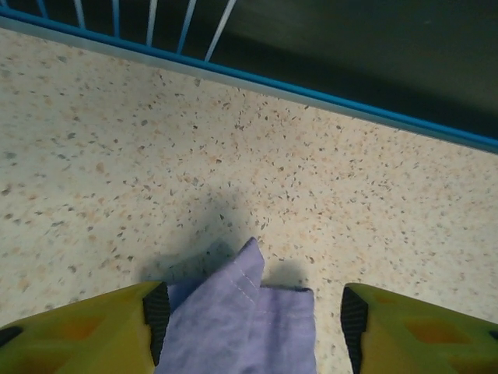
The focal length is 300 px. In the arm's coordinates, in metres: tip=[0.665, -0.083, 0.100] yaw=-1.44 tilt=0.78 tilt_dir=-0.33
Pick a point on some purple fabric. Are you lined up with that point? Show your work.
Purple fabric: at (232, 325)
Going straight down, the gripper lands at: (208, 281)
Error right in the picture: about 0.013 m
Error up in the picture: about -0.021 m
Picture right, in the arm's axes = (cos(yaw), sin(yaw)) = (cos(-1.44), sin(-1.44)) = (0.130, -0.991)
Picture up, in the arm's axes = (-sin(yaw), cos(yaw)) = (0.991, 0.130)
Move = error right * picture right + error up * picture up = 0.013 * (0.130, -0.991) + (-0.021) * (0.991, 0.130) = (-0.019, -0.016) m
Goal = tip + move = (0.665, -0.083) + (-0.019, -0.016) = (0.646, -0.099) m
Distance to move = sqrt((-0.019)^2 + (-0.016)^2) = 0.025 m
Lined up (within 0.02 m)? 0.025 >= 0.02, so no
